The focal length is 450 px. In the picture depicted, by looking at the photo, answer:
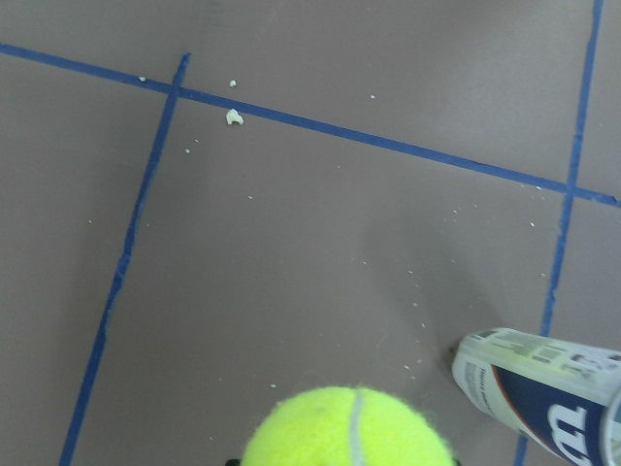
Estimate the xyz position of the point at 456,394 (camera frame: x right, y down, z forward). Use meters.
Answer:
(0.136, 0.149, 0.420)

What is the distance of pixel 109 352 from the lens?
0.40 meters

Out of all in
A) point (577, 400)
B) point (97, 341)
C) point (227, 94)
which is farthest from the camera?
point (227, 94)

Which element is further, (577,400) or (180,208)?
(180,208)

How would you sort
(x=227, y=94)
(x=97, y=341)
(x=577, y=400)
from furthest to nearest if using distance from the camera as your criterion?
(x=227, y=94) > (x=97, y=341) > (x=577, y=400)

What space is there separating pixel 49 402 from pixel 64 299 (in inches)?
3.57

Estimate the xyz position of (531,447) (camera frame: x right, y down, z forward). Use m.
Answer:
(0.206, 0.198, 0.419)

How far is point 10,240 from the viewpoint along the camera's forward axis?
16.07 inches

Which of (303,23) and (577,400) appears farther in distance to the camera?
(303,23)

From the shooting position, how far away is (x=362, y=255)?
0.43m

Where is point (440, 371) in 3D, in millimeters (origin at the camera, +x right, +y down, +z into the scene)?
(121, 128, 422)

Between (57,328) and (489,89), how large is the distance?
18.49 inches

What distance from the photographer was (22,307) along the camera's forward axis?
0.40 metres

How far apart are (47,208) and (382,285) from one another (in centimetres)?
31.9

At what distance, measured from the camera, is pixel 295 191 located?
0.43 metres

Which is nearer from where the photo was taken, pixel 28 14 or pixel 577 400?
pixel 577 400

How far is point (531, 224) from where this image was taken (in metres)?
0.44

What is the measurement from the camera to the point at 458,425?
417mm

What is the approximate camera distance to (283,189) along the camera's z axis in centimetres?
42.9

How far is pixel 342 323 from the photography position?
0.42 meters

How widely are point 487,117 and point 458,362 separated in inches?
9.43

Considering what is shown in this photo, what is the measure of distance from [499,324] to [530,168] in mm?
157

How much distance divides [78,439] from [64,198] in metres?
0.22
